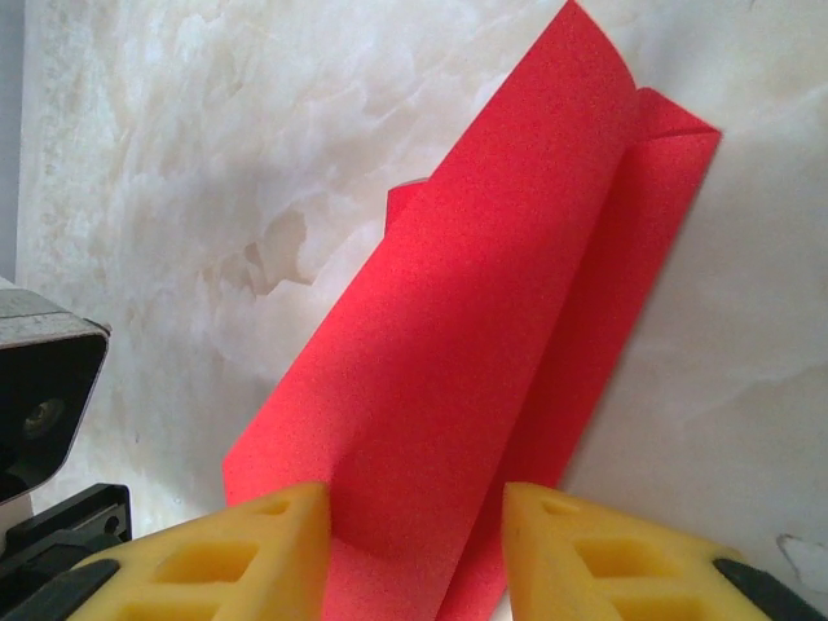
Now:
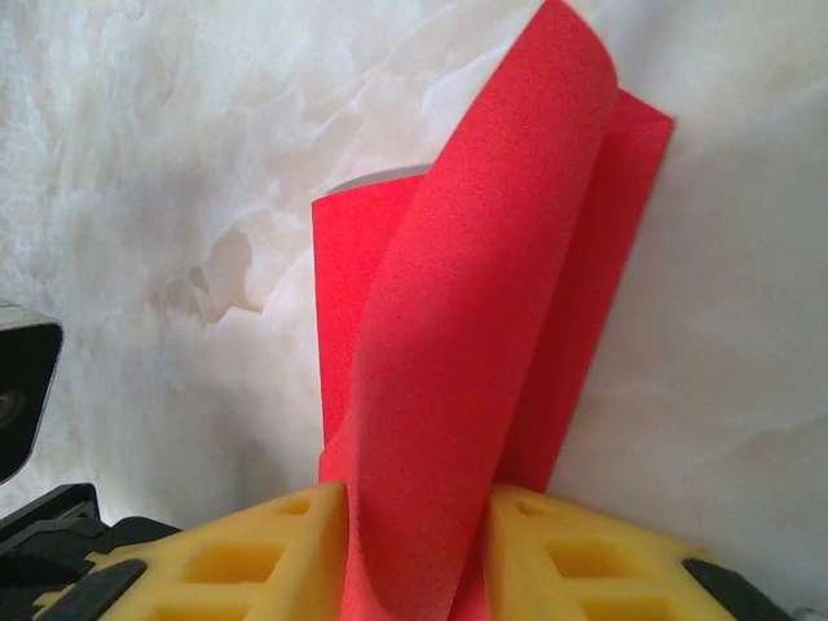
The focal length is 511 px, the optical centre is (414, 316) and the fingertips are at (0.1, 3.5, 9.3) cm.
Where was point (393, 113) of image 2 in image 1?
[448, 108]
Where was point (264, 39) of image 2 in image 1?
[333, 40]
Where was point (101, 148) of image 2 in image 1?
[167, 135]
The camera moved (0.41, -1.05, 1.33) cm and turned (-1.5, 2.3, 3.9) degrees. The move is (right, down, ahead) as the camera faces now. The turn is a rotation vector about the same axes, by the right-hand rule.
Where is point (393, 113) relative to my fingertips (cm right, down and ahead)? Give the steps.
In image 1: (448, 108)
Lens distortion: small
With the camera's turn undone = (448, 108) rotated by (1.5, -2.3, -3.9) degrees = (413, 91)
Shift in y = 91 - 113 = -22 px
Pixels from centre = 91 - 316 = -225 px
Depth = (focal length · move down - pixels from centre · move ahead) / shift = (511 · (-1.05) - (-225) · 1.33) / (-22) = (-536.55 - (-299.25)) / (-22) = -237.3 / (-22) = 10.8 cm
Right of the camera = (x - centre x) · depth / focal length = (393 - 414) · 10.8 / 511 = -0.4 cm
Down from the camera = (y - centre y) · depth / focal length = (113 - 316) · 10.8 / 511 = -4.3 cm
From the fingertips = (right, down, depth) - fingertips = (-0.4, -4.3, 10.8) - (0.1, 3.5, 9.3) = (-0.5, -7.8, 1.5) cm
If I closed now, would that point be between the fingertips? no
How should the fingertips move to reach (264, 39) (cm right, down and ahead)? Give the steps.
In image 1: (333, 40)
Lens distortion: small
With the camera's turn undone = (333, 40) rotated by (1.5, -2.3, -3.9) degrees = (291, 27)
Shift in x = 291 - 264 = 27 px
Pixels from centre = 291 - 414 = -123 px
Depth = (focal length · move right - pixels from centre · move ahead) / shift = (511 · 0.41 - (-123) · 1.33) / 27 = (209.51 - (-163.59)) / 27 = 373.1 / 27 = 13.8 cm
Right of the camera = (x - centre x) · depth / focal length = (264 - 414) · 13.8 / 511 = -4.1 cm
Down from the camera = (y - centre y) · depth / focal length = (39 - 316) · 13.8 / 511 = -7.5 cm
From the fingertips = (right, down, depth) - fingertips = (-4.1, -7.5, 13.8) - (0.1, 3.5, 9.3) = (-4.2, -11.0, 4.5) cm
If I closed now, would that point be between the fingertips? no
